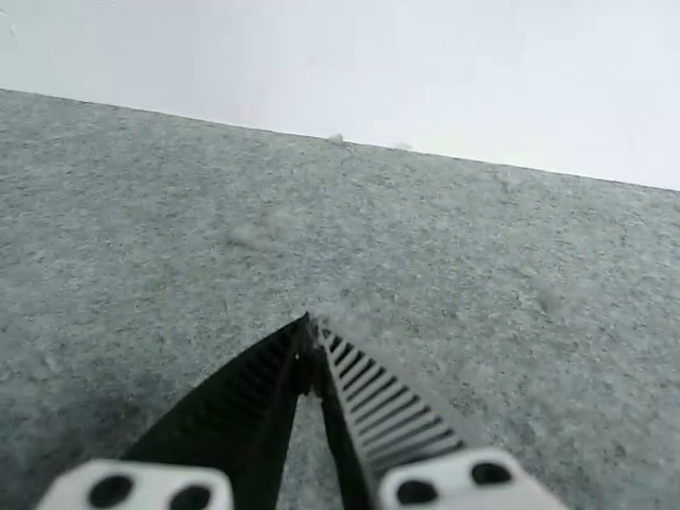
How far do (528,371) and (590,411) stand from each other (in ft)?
0.113

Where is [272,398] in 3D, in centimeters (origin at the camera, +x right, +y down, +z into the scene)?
(-1.4, 3.0, 9.8)

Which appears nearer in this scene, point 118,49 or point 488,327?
point 488,327

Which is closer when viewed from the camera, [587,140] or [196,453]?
[196,453]

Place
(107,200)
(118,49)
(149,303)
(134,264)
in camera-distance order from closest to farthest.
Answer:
(149,303) < (134,264) < (107,200) < (118,49)

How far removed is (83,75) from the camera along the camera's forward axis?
0.439 m

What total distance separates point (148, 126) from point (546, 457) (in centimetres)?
39.7

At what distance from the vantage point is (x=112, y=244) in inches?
11.91

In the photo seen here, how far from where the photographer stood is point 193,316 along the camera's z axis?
266 mm

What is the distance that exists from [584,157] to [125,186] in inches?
15.59

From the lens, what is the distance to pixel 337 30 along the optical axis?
1.305 ft

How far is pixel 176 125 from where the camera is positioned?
43.7 cm

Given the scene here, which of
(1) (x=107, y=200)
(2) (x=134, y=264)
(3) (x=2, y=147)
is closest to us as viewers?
(2) (x=134, y=264)

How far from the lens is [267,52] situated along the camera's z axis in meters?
0.413

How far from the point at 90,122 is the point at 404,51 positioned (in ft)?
0.915

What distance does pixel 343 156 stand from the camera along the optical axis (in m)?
0.427

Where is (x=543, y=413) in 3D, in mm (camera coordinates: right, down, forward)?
(102, 80, 242)

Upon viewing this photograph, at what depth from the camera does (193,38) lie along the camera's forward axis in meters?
0.412

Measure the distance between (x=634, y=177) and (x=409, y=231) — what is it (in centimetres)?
25.2

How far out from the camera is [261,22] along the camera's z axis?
1.312ft

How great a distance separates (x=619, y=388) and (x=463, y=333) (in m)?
0.086

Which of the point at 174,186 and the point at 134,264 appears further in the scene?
the point at 174,186

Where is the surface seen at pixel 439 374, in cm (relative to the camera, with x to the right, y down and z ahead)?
(5.2, 6.3, 25.3)
